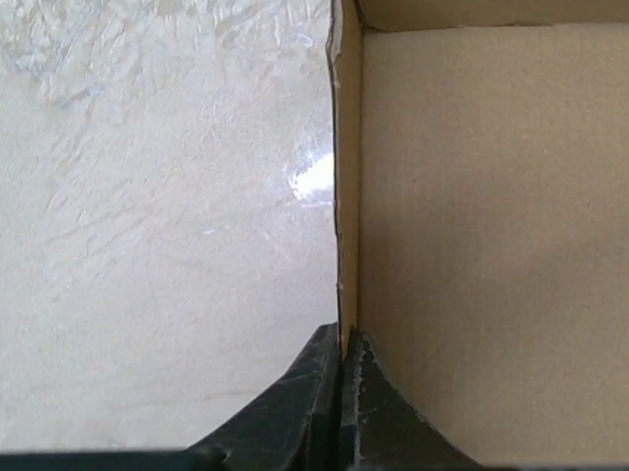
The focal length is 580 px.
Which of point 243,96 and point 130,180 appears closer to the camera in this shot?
point 243,96

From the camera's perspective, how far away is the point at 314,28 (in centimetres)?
20.1

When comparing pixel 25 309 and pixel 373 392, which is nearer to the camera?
pixel 373 392

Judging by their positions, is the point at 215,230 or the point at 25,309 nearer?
the point at 215,230

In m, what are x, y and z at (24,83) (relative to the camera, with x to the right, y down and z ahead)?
(-0.123, -0.065, 0.259)

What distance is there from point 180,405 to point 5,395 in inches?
4.21

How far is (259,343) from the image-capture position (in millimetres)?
235

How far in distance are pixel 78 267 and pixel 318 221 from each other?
4.73 inches

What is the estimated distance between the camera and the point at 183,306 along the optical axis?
247 mm

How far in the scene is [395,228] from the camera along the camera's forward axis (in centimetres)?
17.4

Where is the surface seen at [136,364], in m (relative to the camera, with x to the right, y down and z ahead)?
(-0.079, 0.057, 0.264)

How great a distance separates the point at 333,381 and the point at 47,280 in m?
0.211

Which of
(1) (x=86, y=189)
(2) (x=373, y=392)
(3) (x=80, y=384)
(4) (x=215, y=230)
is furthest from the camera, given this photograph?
(3) (x=80, y=384)

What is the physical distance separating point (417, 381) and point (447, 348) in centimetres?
1.4

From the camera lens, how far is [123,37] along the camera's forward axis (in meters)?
0.234

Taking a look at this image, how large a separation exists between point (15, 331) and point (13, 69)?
0.402 feet

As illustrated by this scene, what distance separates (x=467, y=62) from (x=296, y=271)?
0.100 m

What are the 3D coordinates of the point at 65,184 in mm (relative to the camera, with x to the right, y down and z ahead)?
(-107, -22, 261)

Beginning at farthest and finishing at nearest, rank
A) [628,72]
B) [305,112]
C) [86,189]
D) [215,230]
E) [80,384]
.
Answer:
[80,384]
[86,189]
[215,230]
[305,112]
[628,72]

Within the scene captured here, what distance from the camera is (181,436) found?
0.261 metres

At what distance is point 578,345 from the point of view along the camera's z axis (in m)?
0.164

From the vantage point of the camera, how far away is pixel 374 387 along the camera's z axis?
10.1cm

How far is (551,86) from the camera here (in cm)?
16.1
